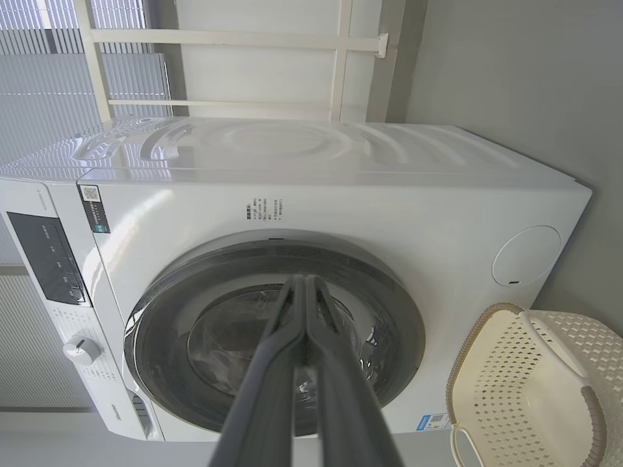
In this image, the depth of the control panel at (49, 259) is roughly 41.2 centimetres.
Comparing how far the spot at pixel (135, 429) and the door at (165, 337) are from the camera, the nearer is the door at (165, 337).
Along the viewing axis, the spot at pixel (427, 417) lies beyond the dial at (81, 350) by 18.9 centimetres.
From where the picture was taken, the spot at pixel (489, 279) is about 48.0 centimetres away.
The spot at pixel (139, 170) sits 39.2 centimetres from the camera.
The estimated depth of the spot at pixel (253, 67) from the camera is 96.3 centimetres.
The estimated distance from the dial at (81, 350) to the door at (165, 337) is 16.0 centimetres.
From where the picture was taken, the spot at pixel (233, 244) is about 38.3 centimetres away.
